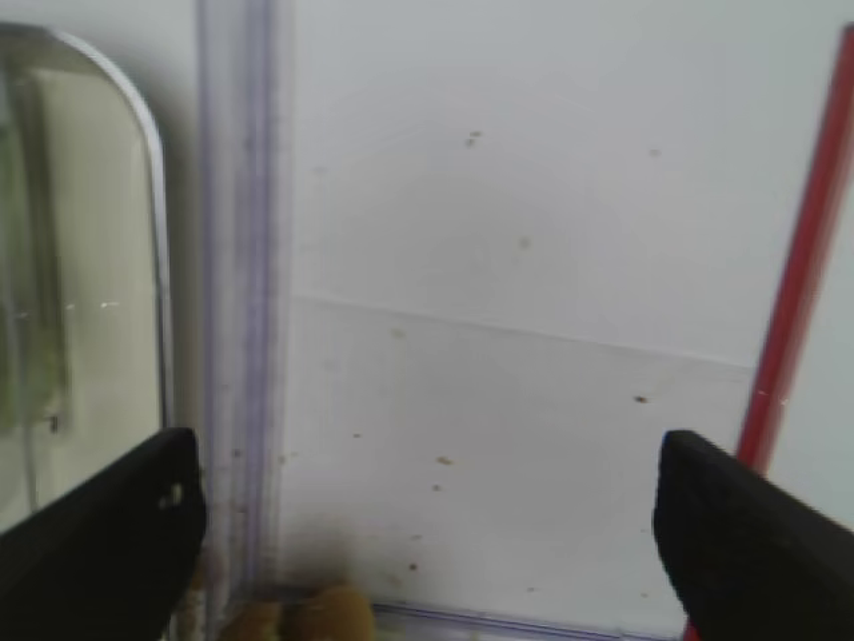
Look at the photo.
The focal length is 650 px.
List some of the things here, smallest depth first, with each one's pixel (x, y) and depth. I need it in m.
1. red stick: [814, 229], 0.198 m
2. clear plastic container: [86, 363], 0.214 m

